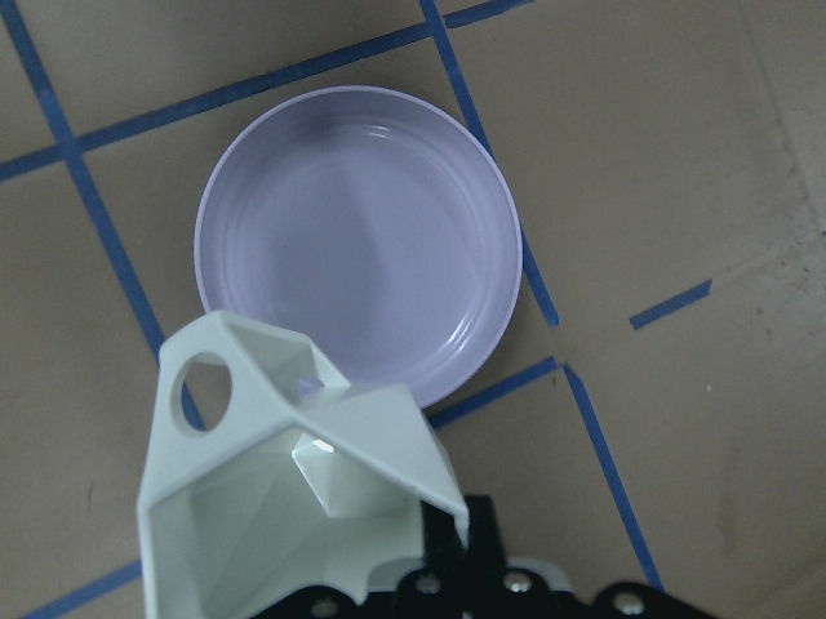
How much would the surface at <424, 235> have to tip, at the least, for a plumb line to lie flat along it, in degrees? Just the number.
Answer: 89
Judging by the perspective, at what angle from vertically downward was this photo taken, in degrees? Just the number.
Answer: 13
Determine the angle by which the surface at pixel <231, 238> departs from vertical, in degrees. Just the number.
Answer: 63
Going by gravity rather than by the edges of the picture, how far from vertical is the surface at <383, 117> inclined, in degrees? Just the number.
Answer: 51
